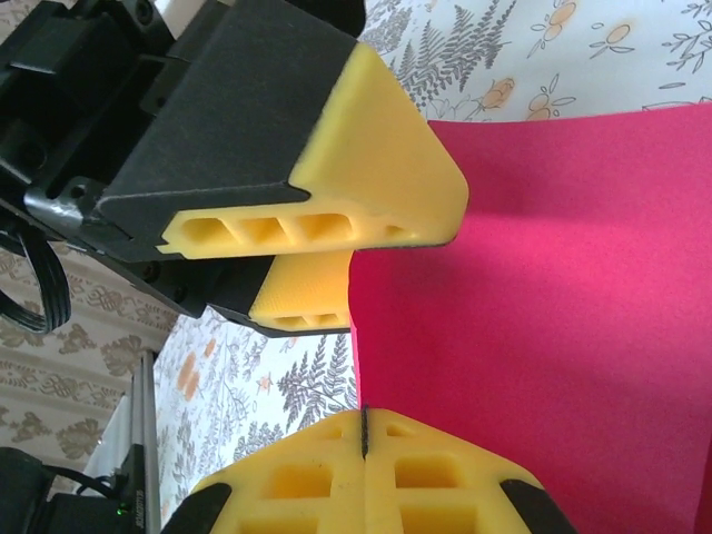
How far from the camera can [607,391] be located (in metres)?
0.111

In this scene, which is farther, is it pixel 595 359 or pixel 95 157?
pixel 595 359

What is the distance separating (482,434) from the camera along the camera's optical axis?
0.123 m

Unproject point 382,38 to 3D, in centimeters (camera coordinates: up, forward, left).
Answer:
(20.8, 39.3, -2.1)

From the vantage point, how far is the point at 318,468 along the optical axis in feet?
0.229

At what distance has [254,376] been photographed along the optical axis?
12.21 inches

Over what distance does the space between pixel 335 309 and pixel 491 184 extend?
7.5 centimetres

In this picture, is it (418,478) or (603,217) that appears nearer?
(418,478)

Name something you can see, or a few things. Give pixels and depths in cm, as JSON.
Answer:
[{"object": "sheet", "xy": [557, 313], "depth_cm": 12.6}]

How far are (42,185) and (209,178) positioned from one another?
1.59 inches

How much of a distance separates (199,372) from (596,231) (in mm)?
374

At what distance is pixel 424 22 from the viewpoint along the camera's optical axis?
331mm

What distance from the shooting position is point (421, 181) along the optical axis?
0.088 m

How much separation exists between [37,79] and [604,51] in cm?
19.2

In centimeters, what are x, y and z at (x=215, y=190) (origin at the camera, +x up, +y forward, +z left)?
(1.3, 7.5, 2.5)

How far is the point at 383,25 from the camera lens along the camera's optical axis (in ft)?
1.329

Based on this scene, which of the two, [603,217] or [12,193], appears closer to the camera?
[12,193]

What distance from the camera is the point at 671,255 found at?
11.4cm
